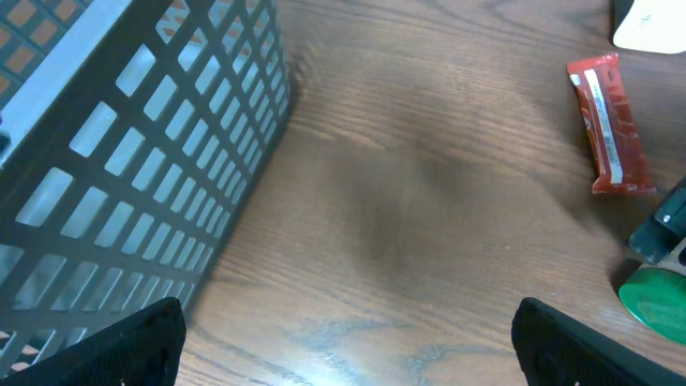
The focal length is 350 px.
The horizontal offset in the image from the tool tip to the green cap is 0.26 meters to the right.
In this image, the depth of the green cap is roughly 0.29 meters.
